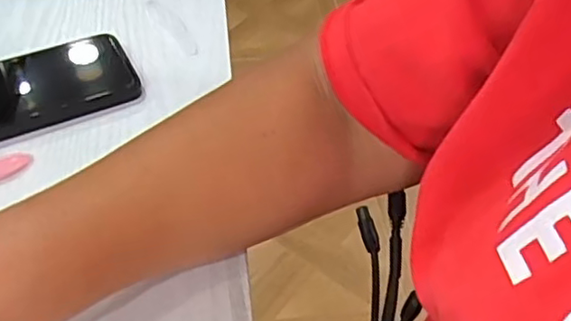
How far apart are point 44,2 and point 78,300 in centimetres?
33.7

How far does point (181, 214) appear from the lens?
0.983ft

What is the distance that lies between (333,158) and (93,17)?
279mm

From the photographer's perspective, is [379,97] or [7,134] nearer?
[379,97]

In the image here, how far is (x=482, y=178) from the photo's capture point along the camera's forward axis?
25.8 cm

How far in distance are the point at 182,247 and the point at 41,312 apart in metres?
0.07

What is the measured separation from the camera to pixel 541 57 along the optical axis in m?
0.22

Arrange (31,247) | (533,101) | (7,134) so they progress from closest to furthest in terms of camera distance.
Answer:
1. (533,101)
2. (31,247)
3. (7,134)

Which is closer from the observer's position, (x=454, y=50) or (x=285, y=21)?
(x=454, y=50)

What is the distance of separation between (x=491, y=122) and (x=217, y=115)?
0.13 meters

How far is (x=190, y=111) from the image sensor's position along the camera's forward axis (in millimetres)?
327

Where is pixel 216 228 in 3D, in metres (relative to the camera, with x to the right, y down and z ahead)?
(-0.034, 0.033, 0.310)

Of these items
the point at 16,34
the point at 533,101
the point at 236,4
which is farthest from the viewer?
the point at 236,4

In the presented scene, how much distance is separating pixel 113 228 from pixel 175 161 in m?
0.04

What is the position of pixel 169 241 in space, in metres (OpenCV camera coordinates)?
(-0.055, 0.038, 0.302)

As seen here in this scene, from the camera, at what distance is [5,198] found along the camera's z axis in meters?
0.40

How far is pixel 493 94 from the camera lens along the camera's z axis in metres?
0.24

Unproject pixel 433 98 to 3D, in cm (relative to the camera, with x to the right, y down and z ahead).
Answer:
(6.2, -2.6, 27.2)

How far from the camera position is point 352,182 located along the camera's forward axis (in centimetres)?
33.2

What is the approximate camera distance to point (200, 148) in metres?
0.30

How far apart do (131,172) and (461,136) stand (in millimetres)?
148

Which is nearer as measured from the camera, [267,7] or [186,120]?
[186,120]

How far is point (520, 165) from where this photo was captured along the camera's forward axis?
0.25 metres
